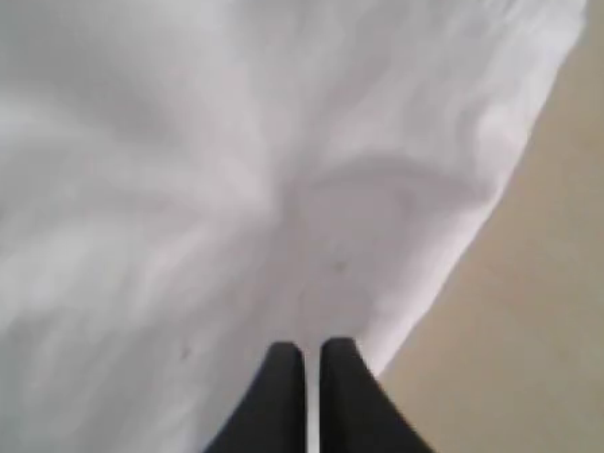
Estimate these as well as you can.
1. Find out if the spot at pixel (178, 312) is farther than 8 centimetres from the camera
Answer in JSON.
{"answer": true}
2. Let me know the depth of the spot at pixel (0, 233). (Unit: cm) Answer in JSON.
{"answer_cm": 18.5}
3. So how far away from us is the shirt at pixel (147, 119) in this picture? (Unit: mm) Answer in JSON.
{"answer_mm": 176}
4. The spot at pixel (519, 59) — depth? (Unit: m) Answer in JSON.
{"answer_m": 0.155}
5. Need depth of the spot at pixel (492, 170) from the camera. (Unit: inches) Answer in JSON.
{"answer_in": 6.1}
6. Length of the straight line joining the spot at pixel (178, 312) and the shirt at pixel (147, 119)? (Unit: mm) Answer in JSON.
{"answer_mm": 52}
